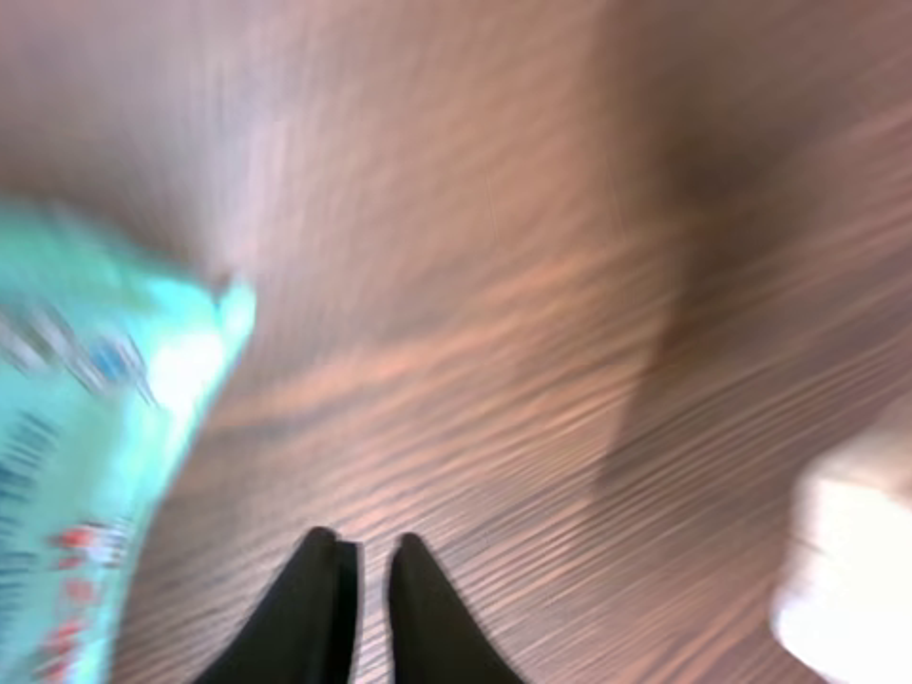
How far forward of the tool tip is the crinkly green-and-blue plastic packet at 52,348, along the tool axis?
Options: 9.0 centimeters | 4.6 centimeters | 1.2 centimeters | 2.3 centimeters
4.6 centimeters

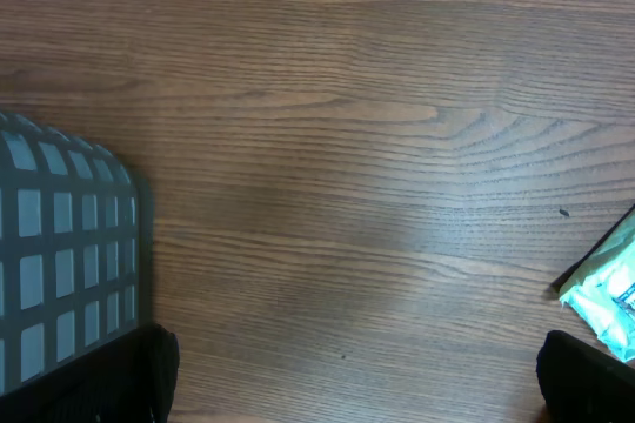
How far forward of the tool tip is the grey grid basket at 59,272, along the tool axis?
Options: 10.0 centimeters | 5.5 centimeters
10.0 centimeters

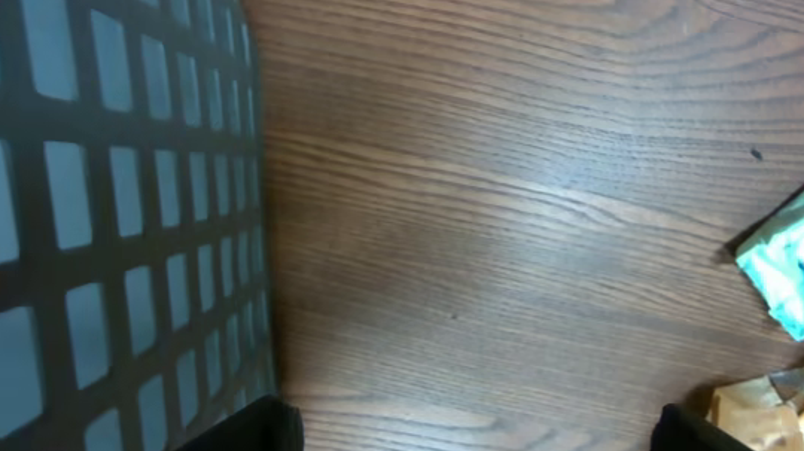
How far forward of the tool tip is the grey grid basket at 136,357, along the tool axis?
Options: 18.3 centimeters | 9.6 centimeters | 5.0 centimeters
5.0 centimeters

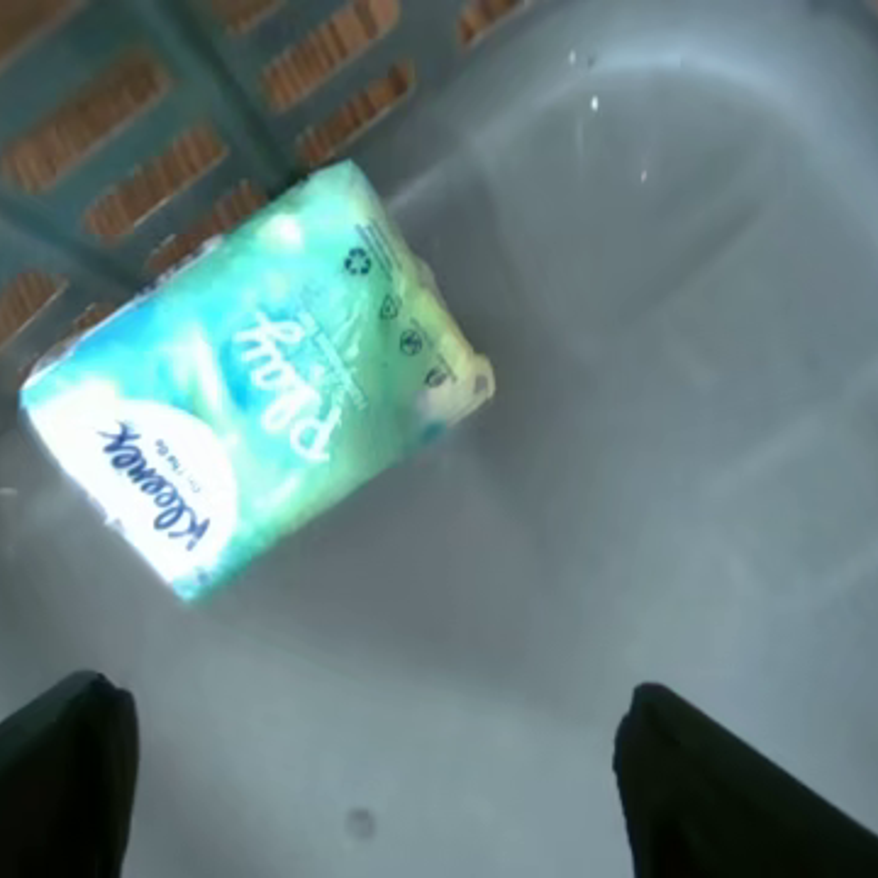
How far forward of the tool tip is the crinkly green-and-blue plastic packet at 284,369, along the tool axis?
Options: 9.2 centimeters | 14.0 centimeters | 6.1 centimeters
6.1 centimeters

